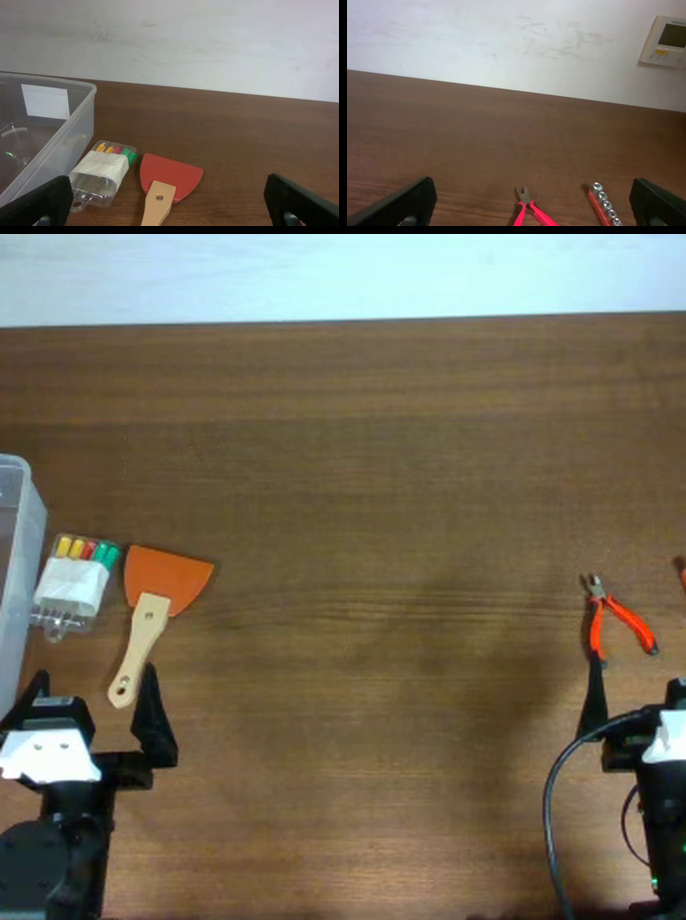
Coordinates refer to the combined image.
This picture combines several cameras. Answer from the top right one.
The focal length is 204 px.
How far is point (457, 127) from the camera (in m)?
0.421
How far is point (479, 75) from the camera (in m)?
0.609
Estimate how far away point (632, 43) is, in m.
0.575
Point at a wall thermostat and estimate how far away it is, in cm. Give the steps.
Position in the image: (677, 40)
Edge pixels: (667, 65), (675, 17)
Size in pixels = √((675 − 667)² + (65 − 17)²) = 49 px
Real size ≈ 13.0 cm
Depth = focal length × real size ÷ size in pixels = 204 × 13.0 ÷ 49 = 54.1 cm
